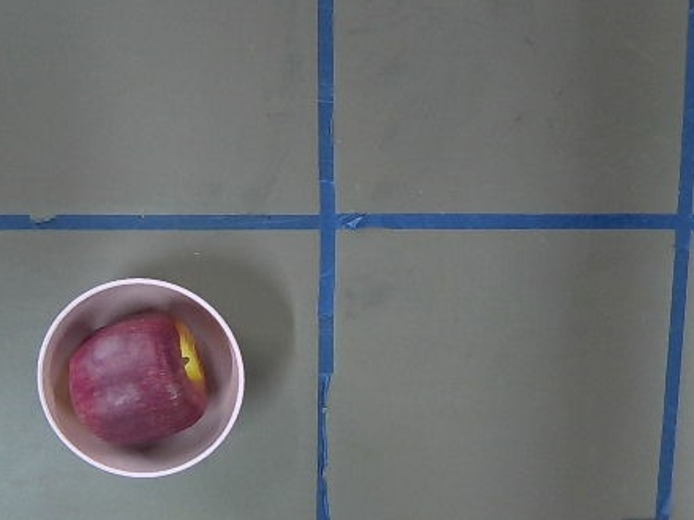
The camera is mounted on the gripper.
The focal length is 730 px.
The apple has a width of 75mm.
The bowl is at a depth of 461mm.
